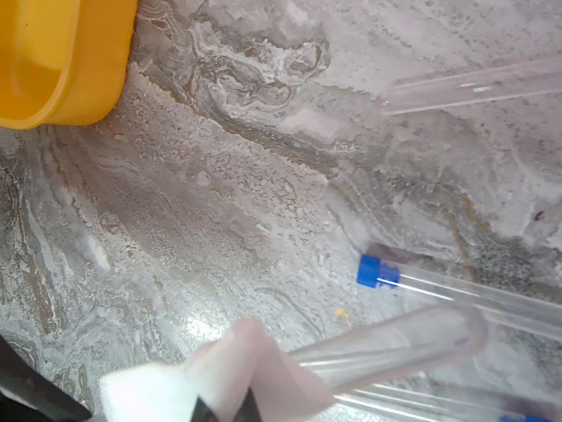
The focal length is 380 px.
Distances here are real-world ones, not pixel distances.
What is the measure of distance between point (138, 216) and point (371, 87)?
0.183 metres

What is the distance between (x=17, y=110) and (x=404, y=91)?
29.8 cm

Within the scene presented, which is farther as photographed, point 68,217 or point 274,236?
point 68,217

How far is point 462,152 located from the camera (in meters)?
0.212

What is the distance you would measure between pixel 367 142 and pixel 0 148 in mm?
339

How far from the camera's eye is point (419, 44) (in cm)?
21.5

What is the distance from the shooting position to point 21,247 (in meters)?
0.324

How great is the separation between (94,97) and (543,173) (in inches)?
10.47

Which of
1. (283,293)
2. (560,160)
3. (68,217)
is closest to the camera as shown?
(560,160)

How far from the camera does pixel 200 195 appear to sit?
0.855 ft

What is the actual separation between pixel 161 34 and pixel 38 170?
0.166 metres

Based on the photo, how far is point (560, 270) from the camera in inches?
7.99

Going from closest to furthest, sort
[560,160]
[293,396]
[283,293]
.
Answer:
[293,396] < [560,160] < [283,293]

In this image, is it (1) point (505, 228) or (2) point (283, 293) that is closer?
(1) point (505, 228)

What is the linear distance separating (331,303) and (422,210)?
0.071m

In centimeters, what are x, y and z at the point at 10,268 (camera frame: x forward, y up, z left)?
(32.9, -5.2, 26.2)

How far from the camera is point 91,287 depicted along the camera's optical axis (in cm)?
29.7

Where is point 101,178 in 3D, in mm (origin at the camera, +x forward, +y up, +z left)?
(289, 25, 148)

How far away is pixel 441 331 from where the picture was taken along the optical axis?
0.711 feet

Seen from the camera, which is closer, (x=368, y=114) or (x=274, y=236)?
(x=368, y=114)

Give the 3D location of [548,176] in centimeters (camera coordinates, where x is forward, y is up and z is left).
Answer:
(20.2, 1.6, -12.3)

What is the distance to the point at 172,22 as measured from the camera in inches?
10.35

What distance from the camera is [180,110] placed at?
26.4 cm
